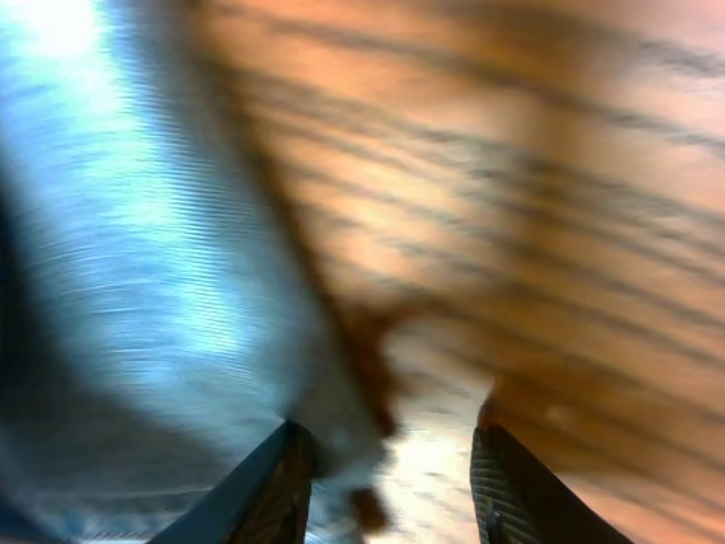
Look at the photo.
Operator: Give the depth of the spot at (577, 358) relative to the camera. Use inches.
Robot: 3.3 inches
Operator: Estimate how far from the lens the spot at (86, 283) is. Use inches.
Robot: 4.2 inches
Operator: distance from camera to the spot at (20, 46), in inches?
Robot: 3.6 inches
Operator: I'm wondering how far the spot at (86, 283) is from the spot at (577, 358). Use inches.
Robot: 3.9 inches
